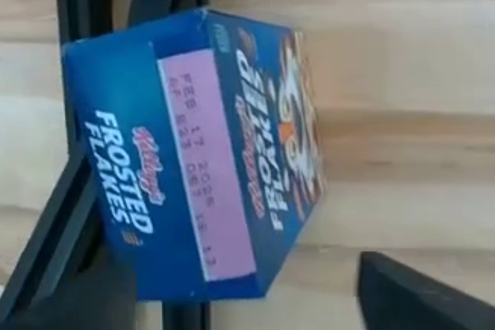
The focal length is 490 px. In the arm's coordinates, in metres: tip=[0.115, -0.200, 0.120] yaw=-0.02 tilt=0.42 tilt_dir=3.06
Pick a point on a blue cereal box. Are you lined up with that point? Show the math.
Blue cereal box: pixel (199, 150)
Where the gripper would land: (280, 228)
Offset right in the image: about -0.019 m
Offset up in the image: about 0.022 m
Image right, in the arm's axes = (cos(yaw), sin(yaw)) = (cos(-0.02), sin(-0.02)) = (1.000, -0.020)
Image up, in the arm's axes = (-sin(yaw), cos(yaw)) = (0.020, 1.000)
Move = offset right * image right + offset up * image up = -0.019 * (1.000, -0.020) + 0.022 * (0.020, 1.000) = (-0.019, 0.022) m
Target = tip + move = (0.115, -0.200) + (-0.019, 0.022) = (0.096, -0.178) m
Length of the move = sqrt((-0.019)^2 + 0.022^2) = 0.029 m
Lined up (within 0.02 m)? 0.029 >= 0.02, so no
